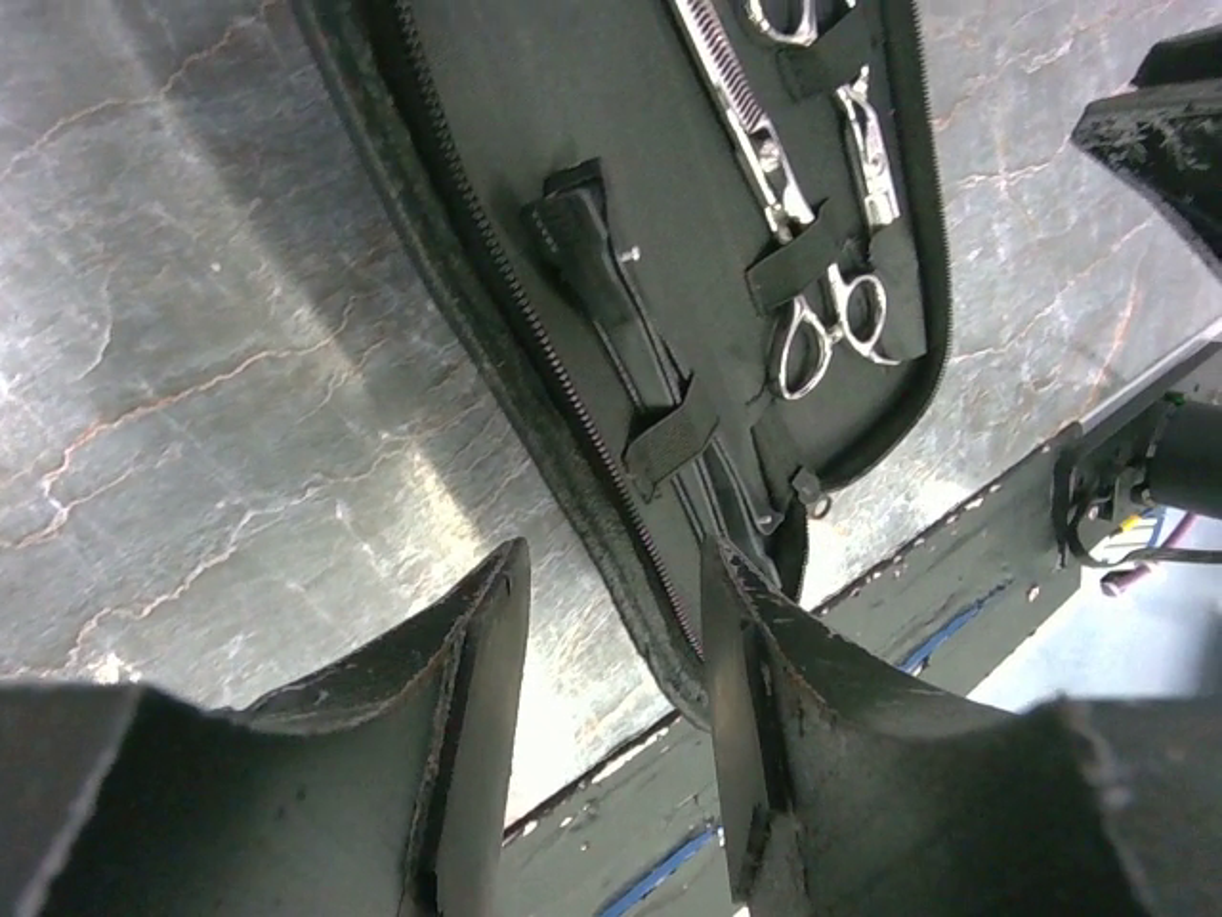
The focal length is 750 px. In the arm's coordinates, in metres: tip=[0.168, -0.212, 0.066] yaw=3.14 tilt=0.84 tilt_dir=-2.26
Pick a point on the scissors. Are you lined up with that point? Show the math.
Scissors: at (795, 377)
Where the gripper would land if lowered vertically: (582, 537)
Gap right in the image ~ 0.111 m
Gap up in the image ~ 0.018 m
Image right, in the arm's axes = (cos(yaw), sin(yaw)) = (cos(3.14), sin(3.14)) = (-1.000, 0.002)
Image up, in the arm's axes = (-sin(yaw), cos(yaw)) = (-0.002, -1.000)
Move = gap right * image right + gap up * image up = 0.111 * (-1.000, 0.002) + 0.018 * (-0.002, -1.000) = (-0.111, -0.018) m
Target = tip + move = (0.168, -0.212) + (-0.111, -0.018) = (0.057, -0.230) m
Distance to move = sqrt((-0.111)**2 + (-0.018)**2) = 0.112 m
Lined up (within 0.02 m)? 0.112 >= 0.02, so no
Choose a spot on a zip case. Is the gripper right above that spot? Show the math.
Zip case: at (663, 209)
Where the gripper would land if lowered vertically: (582, 537)
Gap right in the image ~ 0.055 m
Gap up in the image ~ 0.070 m
Image right, in the arm's axes = (cos(yaw), sin(yaw)) = (cos(3.14), sin(3.14)) = (-1.000, 0.002)
Image up, in the arm's axes = (-sin(yaw), cos(yaw)) = (-0.002, -1.000)
Move = gap right * image right + gap up * image up = 0.055 * (-1.000, 0.002) + 0.070 * (-0.002, -1.000) = (-0.055, -0.070) m
Target = tip + move = (0.168, -0.212) + (-0.055, -0.070) = (0.113, -0.282) m
Distance to move = sqrt((-0.055)**2 + (-0.070)**2) = 0.089 m
Lined up (within 0.02 m)? 0.089 >= 0.02, so no
